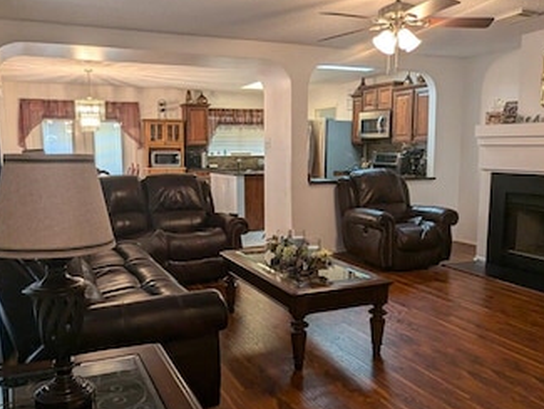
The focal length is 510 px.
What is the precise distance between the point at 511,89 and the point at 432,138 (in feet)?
3.36

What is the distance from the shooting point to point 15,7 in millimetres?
3999

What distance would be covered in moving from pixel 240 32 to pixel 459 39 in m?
2.28

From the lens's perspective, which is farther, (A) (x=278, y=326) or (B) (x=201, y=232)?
(B) (x=201, y=232)

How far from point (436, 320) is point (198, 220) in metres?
2.51

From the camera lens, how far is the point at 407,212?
5617mm

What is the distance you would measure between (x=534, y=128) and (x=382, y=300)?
2819mm

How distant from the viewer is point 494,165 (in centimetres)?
535

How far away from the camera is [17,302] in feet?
6.72

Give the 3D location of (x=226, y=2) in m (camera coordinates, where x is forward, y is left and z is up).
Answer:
(3.93, 0.35, 1.54)

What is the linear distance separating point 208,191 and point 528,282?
126 inches

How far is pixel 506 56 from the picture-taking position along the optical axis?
6061 mm

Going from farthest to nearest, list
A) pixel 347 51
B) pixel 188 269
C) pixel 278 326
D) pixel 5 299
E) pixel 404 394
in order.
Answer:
pixel 347 51 → pixel 188 269 → pixel 278 326 → pixel 404 394 → pixel 5 299

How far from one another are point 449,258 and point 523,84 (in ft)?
6.33

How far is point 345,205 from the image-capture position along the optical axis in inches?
226

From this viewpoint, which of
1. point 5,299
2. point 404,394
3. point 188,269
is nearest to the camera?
point 5,299

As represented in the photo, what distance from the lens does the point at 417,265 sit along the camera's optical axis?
16.8 ft

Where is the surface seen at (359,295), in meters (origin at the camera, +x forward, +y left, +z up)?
(2.96, -0.51, -0.54)

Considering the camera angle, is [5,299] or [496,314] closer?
[5,299]

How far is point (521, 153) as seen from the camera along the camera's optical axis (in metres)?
5.02

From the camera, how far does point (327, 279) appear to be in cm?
315

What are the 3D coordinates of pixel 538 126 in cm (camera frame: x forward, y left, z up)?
(476, -244, 71)

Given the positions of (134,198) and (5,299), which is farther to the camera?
(134,198)
